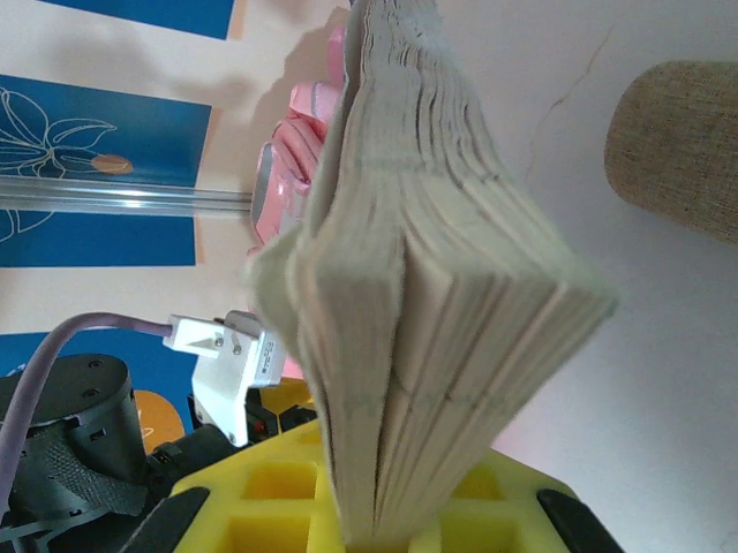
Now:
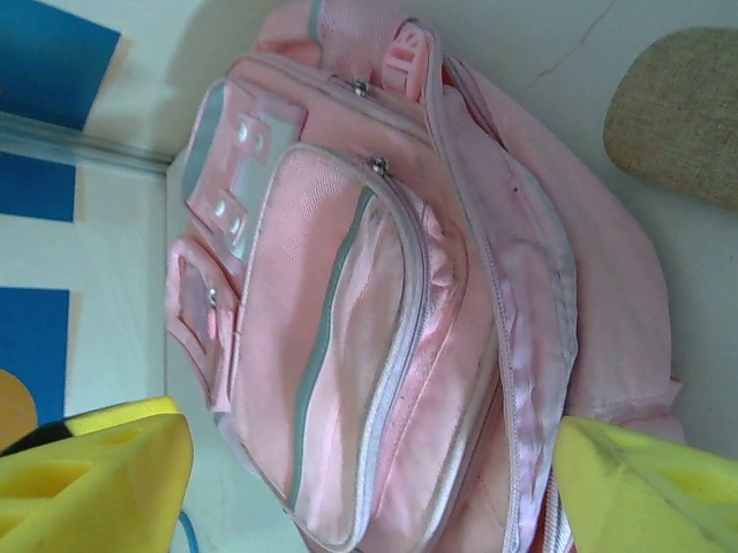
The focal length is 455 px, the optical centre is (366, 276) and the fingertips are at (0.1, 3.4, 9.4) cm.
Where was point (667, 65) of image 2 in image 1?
[646, 102]
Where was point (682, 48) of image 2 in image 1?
[658, 85]
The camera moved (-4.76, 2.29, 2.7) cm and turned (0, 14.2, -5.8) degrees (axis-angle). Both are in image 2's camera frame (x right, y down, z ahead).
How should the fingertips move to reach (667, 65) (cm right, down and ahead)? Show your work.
Match in image 1: (646, 102)
Lens distortion: small
Without the rotation = (646, 102) rotated by (0, -14.2, 5.8) degrees = (522, 142)
Disparity in x = 522 − 667 = -145 px
Pixels from centre = 522 − 366 = 156 px
Depth = (focal length × move right − pixels from centre × move ahead) ÷ disparity = (455 × (-4.76) − 156 × 2.7) ÷ (-145) = (-2165.8 − 421.2) ÷ (-145) = -2587 ÷ (-145) = 17.8 cm
Right of the camera ≈ 11.9 cm
Down from the camera ≈ -8.4 cm
From the fingertips = (right, down, depth) − fingertips = (11.9, -8.4, 17.8) − (0.1, 3.4, 9.4) = (11.8, -11.8, 8.4) cm
Would the fingertips close on that exact spot? no
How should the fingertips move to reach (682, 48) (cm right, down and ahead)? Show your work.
Match in image 1: (658, 85)
Lens distortion: small
Without the rotation = (658, 85) rotated by (0, -14.2, 5.8) degrees = (533, 129)
Disparity in x = 533 − 682 = -149 px
Pixels from centre = 533 − 366 = 167 px
Depth = (focal length × move right − pixels from centre × move ahead) ÷ disparity = (455 × (-4.76) − 167 × 2.7) ÷ (-149) = (-2165.8 − 450.9) ÷ (-149) = -2616.7 ÷ (-149) = 17.6 cm
Right of the camera ≈ 12.4 cm
Down from the camera ≈ -8.9 cm
From the fingertips = (right, down, depth) − fingertips = (12.4, -8.9, 17.6) − (0.1, 3.4, 9.4) = (12.3, -12.3, 8.2) cm
Would the fingertips close on that exact spot? no
